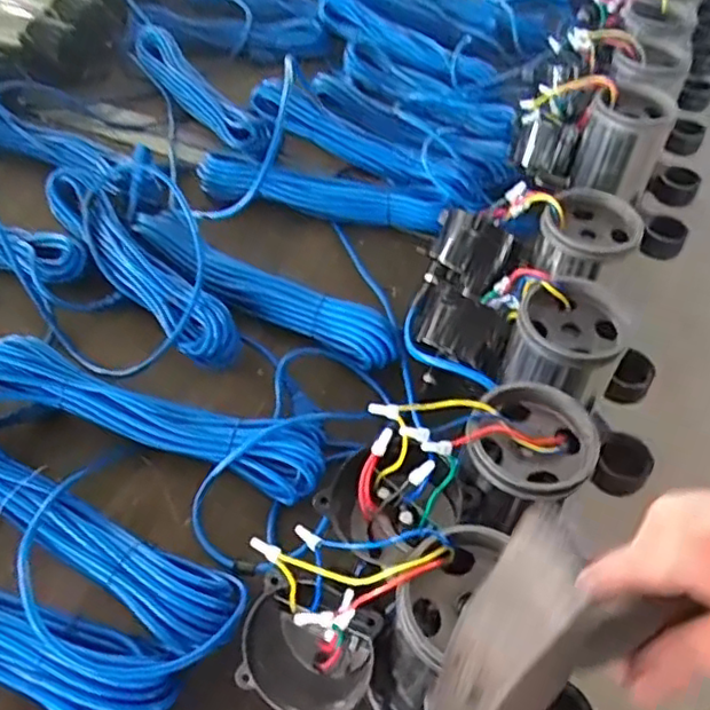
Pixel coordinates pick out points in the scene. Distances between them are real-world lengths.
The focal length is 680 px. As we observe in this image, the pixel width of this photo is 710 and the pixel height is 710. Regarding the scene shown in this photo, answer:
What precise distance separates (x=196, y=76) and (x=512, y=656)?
3.365 ft

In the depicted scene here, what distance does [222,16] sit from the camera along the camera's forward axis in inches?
48.19

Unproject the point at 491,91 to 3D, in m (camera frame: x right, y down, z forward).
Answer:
(0.205, -0.396, 1.019)

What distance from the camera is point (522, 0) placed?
122.4 centimetres

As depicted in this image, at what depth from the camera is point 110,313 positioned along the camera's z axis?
2.545 ft

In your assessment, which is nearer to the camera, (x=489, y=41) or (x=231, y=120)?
(x=231, y=120)

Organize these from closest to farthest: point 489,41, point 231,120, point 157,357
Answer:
point 157,357 < point 231,120 < point 489,41

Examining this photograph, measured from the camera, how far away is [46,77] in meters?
1.094

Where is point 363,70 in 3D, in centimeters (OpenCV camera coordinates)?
(1.4, -47.1, 112.4)

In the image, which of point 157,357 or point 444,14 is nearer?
point 157,357

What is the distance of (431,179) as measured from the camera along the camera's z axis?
87.8cm

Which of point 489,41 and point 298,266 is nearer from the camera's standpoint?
point 298,266

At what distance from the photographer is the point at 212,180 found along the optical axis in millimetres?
919

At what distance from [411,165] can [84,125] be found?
1.769ft

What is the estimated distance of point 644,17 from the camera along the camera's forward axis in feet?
3.016

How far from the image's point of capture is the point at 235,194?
91.7cm

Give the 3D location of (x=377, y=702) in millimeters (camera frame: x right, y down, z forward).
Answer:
(17, 257, 502)

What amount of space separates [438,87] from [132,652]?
2.936ft

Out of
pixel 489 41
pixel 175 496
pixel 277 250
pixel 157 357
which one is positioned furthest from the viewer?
pixel 489 41

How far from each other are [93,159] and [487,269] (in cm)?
55.3

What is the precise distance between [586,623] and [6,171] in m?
0.949

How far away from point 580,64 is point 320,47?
0.436 meters

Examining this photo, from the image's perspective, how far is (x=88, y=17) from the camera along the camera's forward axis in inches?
45.60
